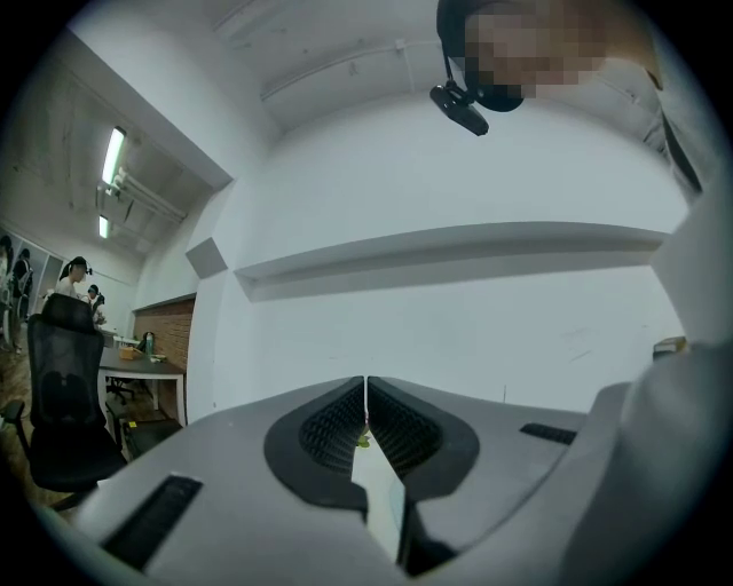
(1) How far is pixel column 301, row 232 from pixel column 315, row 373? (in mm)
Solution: 651 millimetres.
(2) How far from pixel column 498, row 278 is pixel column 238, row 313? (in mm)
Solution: 1320 millimetres.
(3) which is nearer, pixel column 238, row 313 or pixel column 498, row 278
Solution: Pixel column 498, row 278.
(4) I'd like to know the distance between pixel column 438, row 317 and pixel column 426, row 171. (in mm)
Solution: 656 millimetres.
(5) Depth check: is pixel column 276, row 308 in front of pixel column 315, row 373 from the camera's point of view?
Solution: No.
